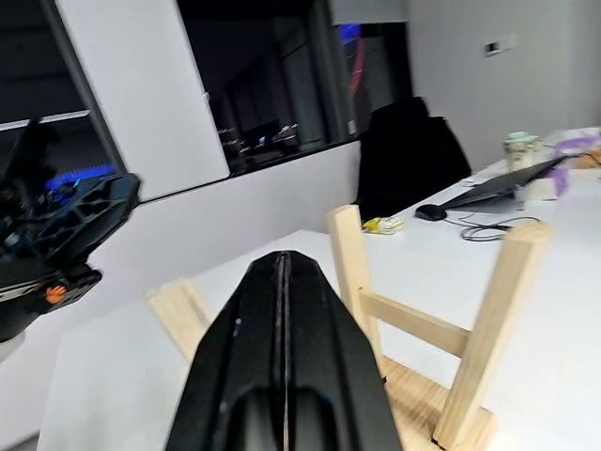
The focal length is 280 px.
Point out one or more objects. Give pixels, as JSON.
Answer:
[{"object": "laptop", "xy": [498, 184]}]

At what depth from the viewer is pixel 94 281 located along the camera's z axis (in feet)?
0.644

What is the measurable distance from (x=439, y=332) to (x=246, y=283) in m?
0.197

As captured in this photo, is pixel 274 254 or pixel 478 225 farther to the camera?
pixel 478 225

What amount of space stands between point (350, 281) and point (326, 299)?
19.1cm

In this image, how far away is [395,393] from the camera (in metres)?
0.319

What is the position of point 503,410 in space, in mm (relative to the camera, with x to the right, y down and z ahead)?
(225, 179, 302)

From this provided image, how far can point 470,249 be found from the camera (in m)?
0.633

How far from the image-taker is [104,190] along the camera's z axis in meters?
0.169

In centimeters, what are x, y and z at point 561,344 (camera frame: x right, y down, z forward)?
(34.1, 12.9, 35.8)

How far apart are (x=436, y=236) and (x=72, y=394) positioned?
0.840 metres

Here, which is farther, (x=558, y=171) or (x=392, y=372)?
(x=558, y=171)

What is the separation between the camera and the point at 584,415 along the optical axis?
27.4 centimetres

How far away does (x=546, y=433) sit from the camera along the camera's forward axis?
0.270 m

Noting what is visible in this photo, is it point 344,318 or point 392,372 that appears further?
point 392,372

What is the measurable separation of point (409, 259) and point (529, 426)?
0.400m

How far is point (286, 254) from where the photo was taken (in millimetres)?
94

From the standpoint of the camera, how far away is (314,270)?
83 mm
